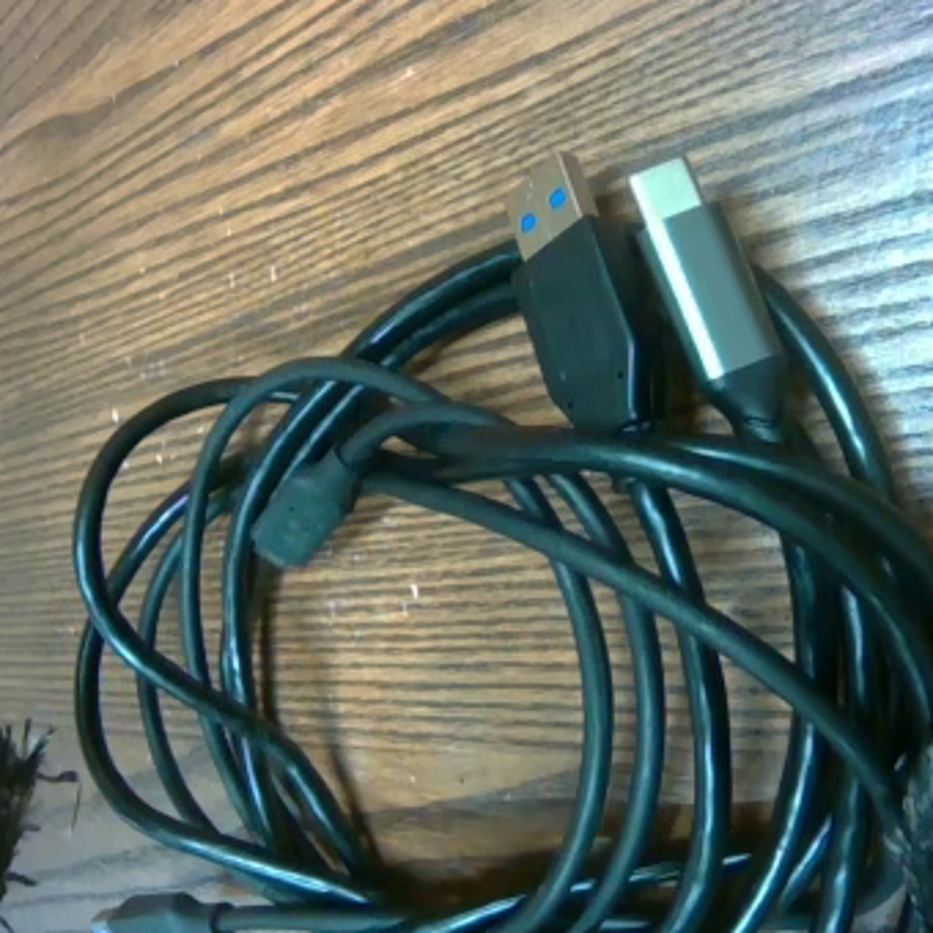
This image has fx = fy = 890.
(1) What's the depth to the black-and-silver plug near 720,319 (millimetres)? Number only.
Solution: 106
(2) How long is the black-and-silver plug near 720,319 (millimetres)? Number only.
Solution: 37
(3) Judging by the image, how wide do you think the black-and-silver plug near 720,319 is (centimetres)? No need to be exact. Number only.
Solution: 1
